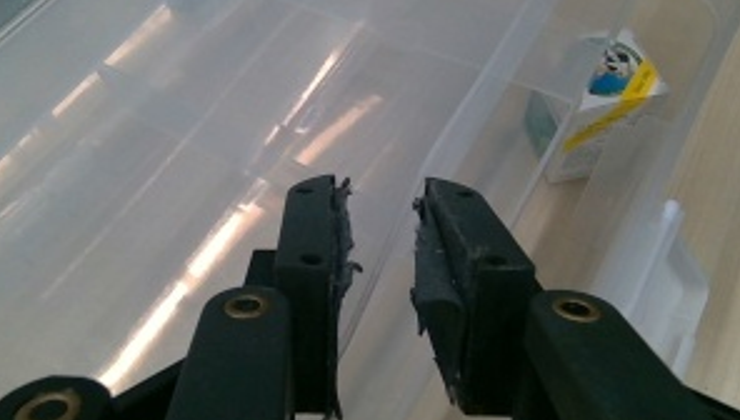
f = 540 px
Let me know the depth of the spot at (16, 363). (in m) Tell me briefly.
Measured from the camera, the spot at (16, 363) is 0.274m away.

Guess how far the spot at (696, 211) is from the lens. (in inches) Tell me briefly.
The camera sees the spot at (696, 211) at a depth of 11.8in.

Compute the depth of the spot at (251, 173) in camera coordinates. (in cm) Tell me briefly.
The distance from the camera to the spot at (251, 173) is 32.8cm.

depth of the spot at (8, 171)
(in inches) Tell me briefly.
The spot at (8, 171) has a depth from the camera of 12.4in.

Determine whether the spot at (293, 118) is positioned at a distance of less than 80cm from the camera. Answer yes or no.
Yes.

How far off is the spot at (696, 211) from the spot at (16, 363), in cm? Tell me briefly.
The 3D distance between the spot at (16, 363) and the spot at (696, 211) comes to 36.9cm.

